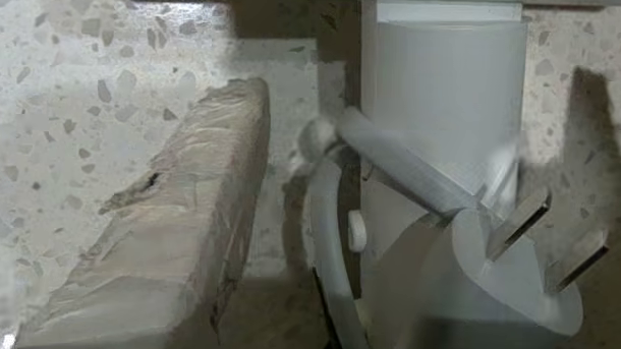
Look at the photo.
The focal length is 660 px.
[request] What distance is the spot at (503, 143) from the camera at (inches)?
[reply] 4.7 inches
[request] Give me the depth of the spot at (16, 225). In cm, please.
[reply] 16.3 centimetres
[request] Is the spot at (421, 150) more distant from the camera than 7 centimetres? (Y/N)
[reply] Y
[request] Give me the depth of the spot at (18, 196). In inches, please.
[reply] 6.3 inches
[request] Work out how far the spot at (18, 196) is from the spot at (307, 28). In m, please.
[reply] 0.077 metres
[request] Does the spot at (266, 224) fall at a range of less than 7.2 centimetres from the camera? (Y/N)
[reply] N
